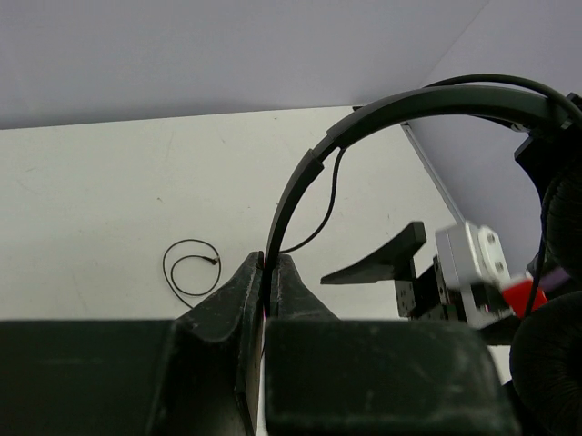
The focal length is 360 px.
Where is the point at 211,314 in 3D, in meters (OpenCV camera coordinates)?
(-0.017, 0.022, 0.084)

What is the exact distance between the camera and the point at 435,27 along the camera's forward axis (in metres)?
0.71

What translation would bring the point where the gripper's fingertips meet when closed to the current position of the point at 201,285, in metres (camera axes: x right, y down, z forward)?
(-0.122, 0.082, 0.401)

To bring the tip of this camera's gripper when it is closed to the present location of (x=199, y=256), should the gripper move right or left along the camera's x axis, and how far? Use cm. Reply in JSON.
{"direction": "left", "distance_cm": 12.9}

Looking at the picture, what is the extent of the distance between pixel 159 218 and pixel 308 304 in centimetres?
53.0

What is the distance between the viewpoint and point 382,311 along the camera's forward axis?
0.63m

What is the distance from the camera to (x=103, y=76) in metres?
0.55

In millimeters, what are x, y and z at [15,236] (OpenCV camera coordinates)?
(-381, 21, 500)

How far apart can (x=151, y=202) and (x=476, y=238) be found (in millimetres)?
494

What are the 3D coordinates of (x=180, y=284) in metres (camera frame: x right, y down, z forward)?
(-0.157, 0.096, 0.541)

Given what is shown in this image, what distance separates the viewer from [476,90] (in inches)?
4.10

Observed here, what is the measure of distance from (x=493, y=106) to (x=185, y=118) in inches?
25.56

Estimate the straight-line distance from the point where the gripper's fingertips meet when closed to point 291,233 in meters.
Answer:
0.49

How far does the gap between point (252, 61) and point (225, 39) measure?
0.07 meters

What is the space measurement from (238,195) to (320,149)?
0.53 m

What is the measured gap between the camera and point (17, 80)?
1.671 feet

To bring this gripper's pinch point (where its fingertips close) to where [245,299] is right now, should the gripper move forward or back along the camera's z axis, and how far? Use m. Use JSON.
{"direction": "back", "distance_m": 0.055}

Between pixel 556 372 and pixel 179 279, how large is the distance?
48.6cm

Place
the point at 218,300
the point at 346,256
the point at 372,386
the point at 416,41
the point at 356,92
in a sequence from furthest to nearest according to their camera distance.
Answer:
the point at 356,92, the point at 416,41, the point at 346,256, the point at 218,300, the point at 372,386

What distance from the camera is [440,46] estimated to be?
0.77 metres

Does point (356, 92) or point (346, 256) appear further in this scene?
point (356, 92)

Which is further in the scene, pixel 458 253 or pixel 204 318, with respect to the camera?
pixel 458 253

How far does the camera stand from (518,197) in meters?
0.72

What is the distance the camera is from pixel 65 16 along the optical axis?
0.46 metres

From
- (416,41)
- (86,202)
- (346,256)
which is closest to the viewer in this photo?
(86,202)

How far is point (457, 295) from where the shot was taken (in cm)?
24.9

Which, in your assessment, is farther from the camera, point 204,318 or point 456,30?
point 456,30
